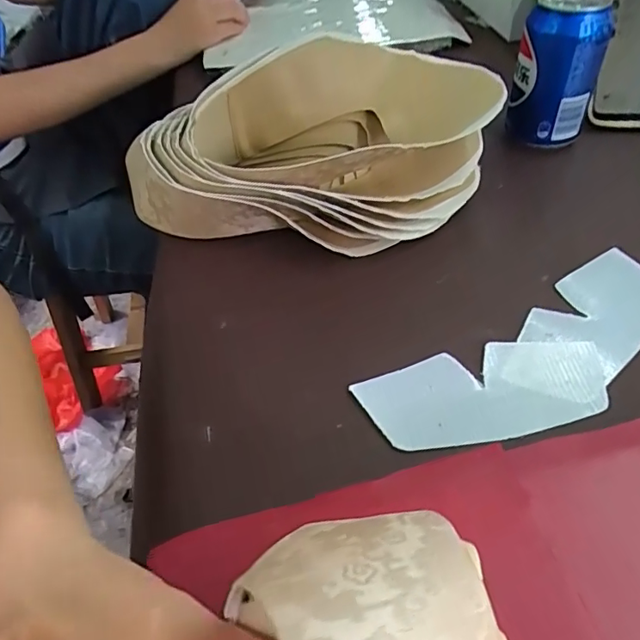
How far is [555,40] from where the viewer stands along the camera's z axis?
414mm

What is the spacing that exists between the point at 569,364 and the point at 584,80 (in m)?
0.263

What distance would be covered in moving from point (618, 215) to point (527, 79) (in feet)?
0.459

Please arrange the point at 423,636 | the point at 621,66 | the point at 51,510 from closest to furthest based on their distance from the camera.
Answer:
the point at 423,636, the point at 51,510, the point at 621,66

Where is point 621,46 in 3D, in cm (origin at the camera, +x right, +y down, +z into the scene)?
(27.9, -25.4, 47.9)

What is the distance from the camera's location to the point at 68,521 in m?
0.193

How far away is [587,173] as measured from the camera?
448 millimetres

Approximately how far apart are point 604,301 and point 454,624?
0.276m

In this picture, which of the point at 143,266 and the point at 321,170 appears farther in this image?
the point at 143,266

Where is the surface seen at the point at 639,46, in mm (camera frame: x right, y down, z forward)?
(295, -253, 477)

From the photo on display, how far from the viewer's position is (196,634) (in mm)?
164

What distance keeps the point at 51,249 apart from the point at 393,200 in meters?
0.520

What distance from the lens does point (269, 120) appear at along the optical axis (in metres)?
0.460

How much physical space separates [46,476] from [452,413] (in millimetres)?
203

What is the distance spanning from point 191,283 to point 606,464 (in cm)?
32.6

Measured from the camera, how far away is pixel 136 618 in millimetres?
160

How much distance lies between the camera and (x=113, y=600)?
16.7cm

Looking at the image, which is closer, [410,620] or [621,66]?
[410,620]

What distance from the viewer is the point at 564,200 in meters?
0.421

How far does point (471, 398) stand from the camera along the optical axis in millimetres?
300

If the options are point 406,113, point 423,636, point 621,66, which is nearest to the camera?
point 423,636

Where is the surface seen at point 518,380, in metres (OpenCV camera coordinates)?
(0.117, 0.036, 0.305)

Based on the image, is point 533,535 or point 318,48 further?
point 318,48
